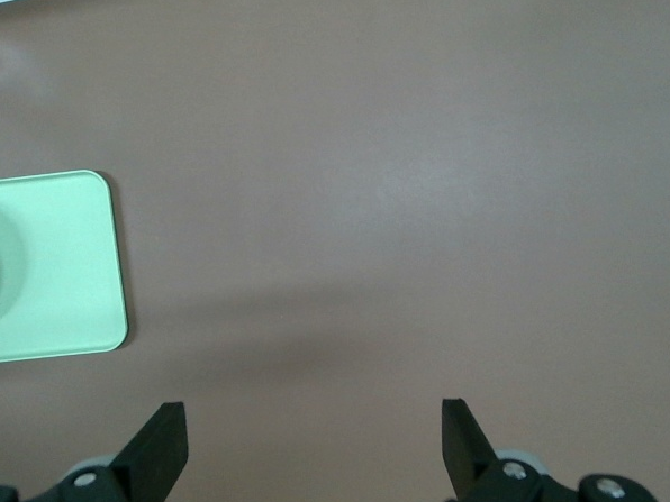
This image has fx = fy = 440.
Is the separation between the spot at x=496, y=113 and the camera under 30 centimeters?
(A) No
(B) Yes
A
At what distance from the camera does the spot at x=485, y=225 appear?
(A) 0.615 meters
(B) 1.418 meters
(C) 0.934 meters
A
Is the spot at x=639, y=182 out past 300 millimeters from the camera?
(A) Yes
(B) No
A
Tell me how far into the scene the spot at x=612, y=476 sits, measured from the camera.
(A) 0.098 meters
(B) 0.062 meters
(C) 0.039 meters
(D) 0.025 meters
A
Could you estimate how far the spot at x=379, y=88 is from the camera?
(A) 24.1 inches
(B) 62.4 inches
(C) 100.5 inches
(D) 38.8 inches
A
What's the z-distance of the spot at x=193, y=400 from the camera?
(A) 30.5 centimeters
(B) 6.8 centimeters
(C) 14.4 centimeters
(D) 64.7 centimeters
D
